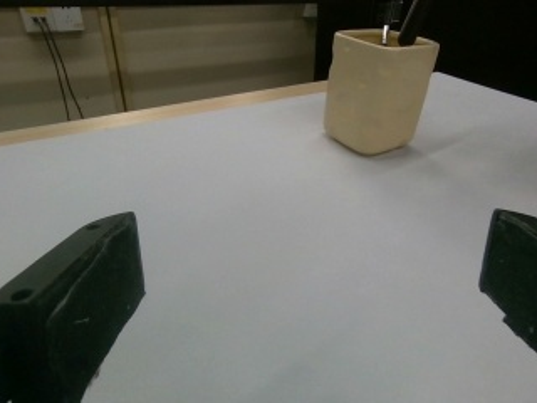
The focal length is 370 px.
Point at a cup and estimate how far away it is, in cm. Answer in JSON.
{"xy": [376, 79], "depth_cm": 33.0}
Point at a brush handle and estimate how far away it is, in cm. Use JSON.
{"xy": [413, 22], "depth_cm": 34.1}
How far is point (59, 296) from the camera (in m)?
0.061
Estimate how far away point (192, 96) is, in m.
1.626
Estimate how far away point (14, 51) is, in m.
1.153
